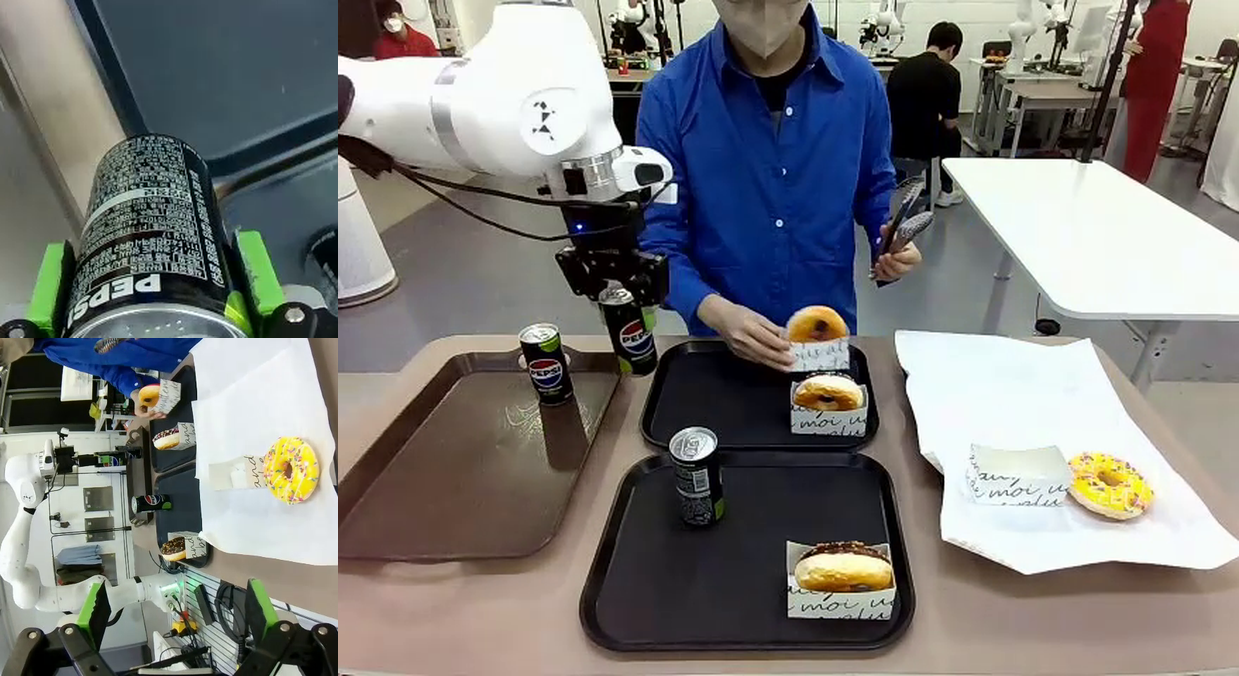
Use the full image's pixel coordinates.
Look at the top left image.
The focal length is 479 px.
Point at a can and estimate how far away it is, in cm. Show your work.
Pixel: (146, 207)
Endpoints: (73, 279), (233, 279)
Size in the image = 233 - 73 = 160 px
Actual size ~ 4.1 cm
Depth = focal length * actual size / size in the image = 479 * 4.1 / 160 = 12.3 cm
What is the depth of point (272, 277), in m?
0.115
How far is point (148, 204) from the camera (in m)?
0.136
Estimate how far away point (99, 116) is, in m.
0.314
